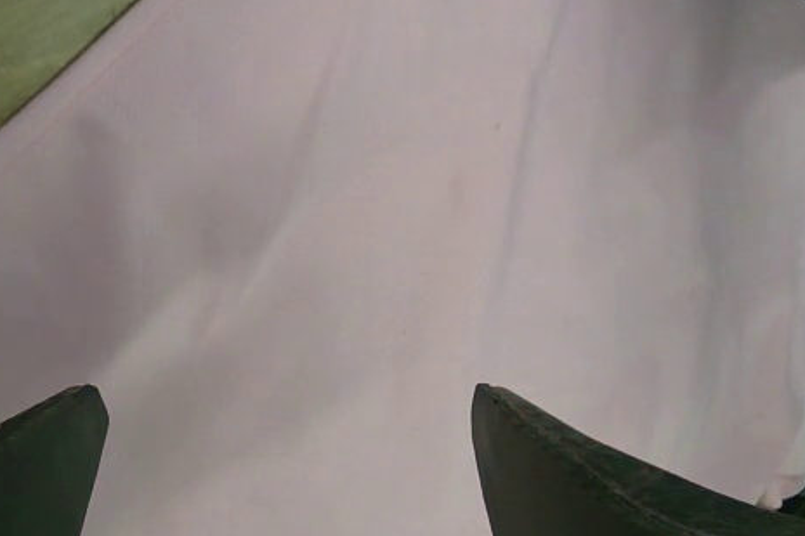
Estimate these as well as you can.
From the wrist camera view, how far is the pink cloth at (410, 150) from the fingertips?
11.7 centimetres.
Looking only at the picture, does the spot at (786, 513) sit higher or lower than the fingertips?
Lower.
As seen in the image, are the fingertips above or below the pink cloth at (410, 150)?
Below.
